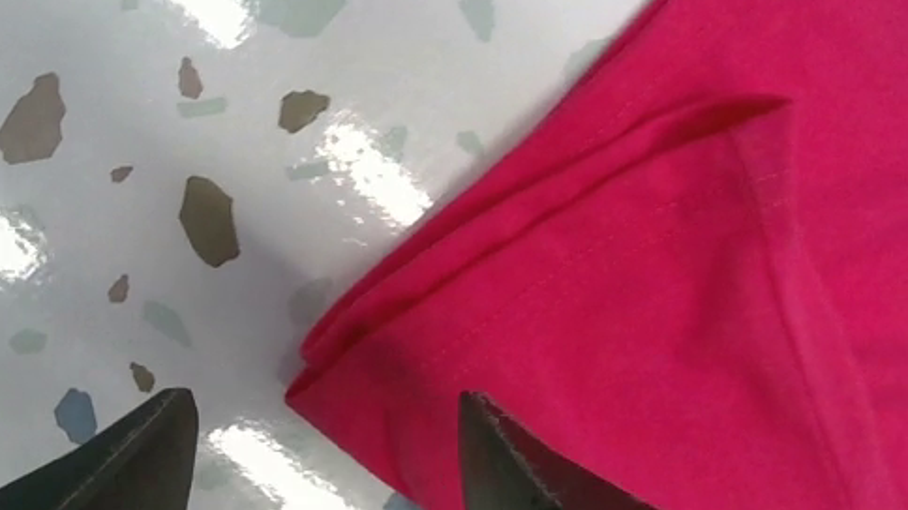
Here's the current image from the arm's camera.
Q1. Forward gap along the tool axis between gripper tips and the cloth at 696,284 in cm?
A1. 4.4

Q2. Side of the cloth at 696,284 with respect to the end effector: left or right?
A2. right

